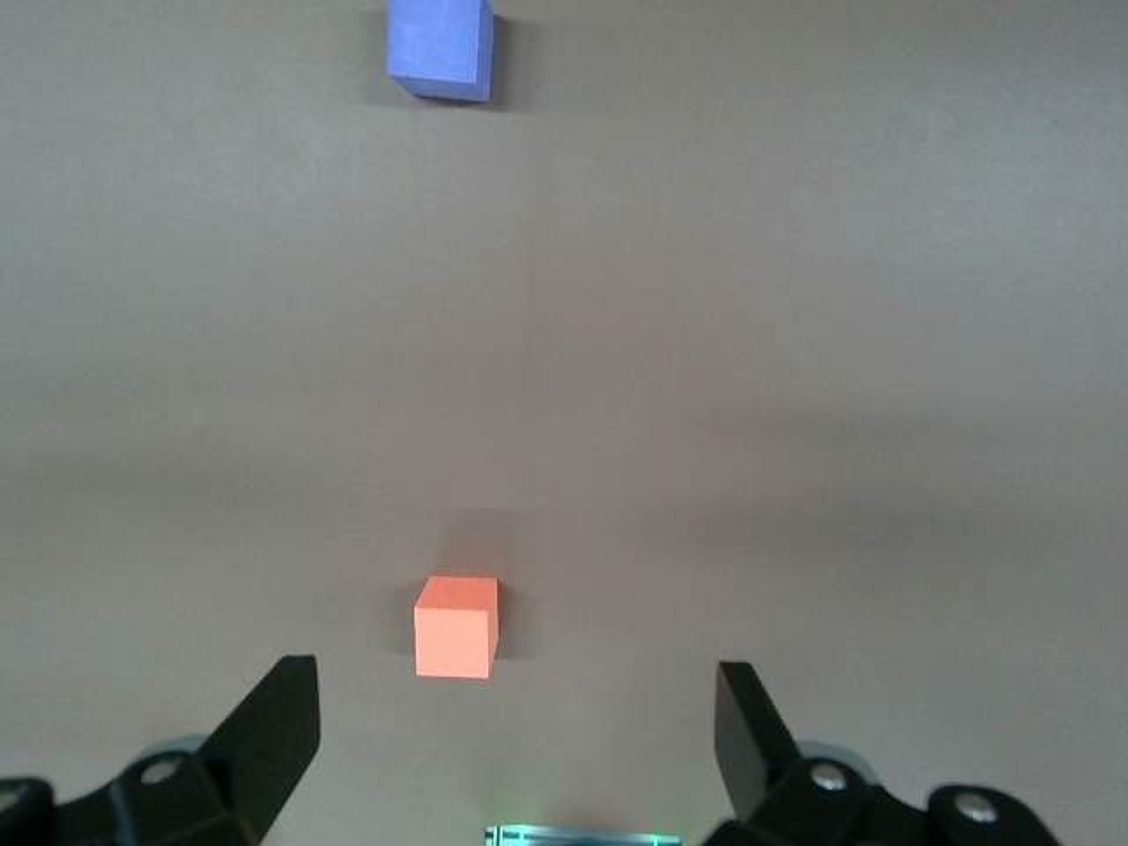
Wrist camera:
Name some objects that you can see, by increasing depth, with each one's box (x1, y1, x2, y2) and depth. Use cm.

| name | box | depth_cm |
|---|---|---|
| blue cube | [388, 0, 494, 102] | 44.0 |
| orange cube | [414, 576, 499, 679] | 55.4 |

